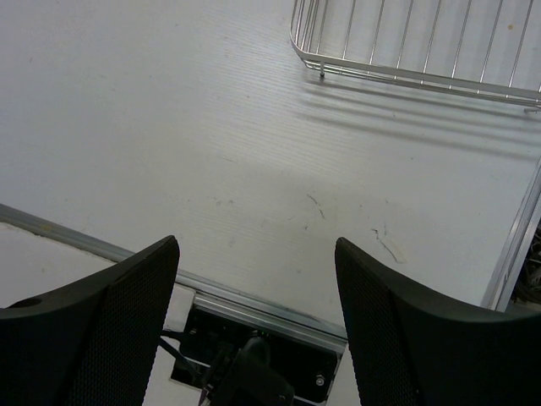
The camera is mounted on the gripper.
[INFO] the point at (216, 128) z distance from camera: 41.3 centimetres
[INFO] 3D distance between the point at (518, 230) and the point at (183, 259): 40.8 centimetres
[INFO] the point at (74, 239) → the point at (31, 74) length: 22.8 centimetres
[INFO] the point at (518, 230) camera distance: 38.2 centimetres
[INFO] the point at (243, 83) distance from the point at (216, 128): 6.4 centimetres
